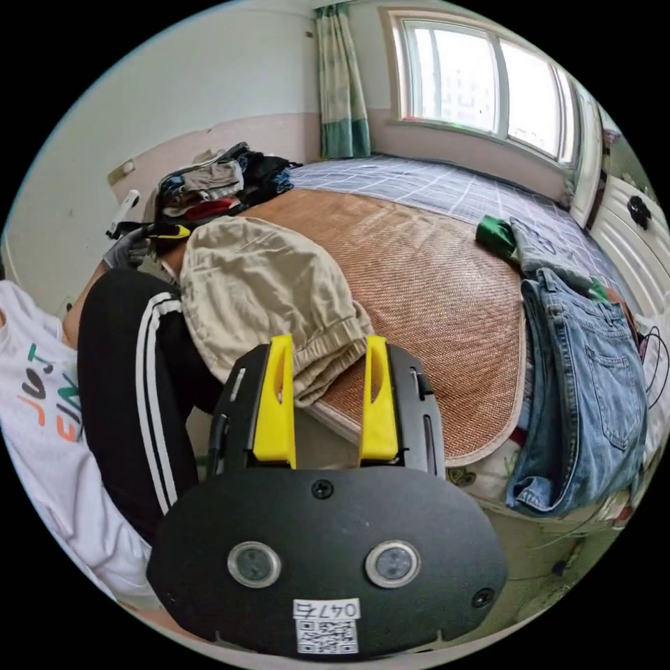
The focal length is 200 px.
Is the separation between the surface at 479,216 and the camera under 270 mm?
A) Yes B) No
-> B)
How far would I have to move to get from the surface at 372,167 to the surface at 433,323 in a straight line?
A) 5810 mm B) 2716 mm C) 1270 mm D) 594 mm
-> C)
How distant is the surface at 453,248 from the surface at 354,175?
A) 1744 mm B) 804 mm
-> B)
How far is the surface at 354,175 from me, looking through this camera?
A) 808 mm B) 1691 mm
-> A)
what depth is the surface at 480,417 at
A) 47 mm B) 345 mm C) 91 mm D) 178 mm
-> D)
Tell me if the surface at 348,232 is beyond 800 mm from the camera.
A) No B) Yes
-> A)
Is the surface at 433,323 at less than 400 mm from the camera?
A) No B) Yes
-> B)
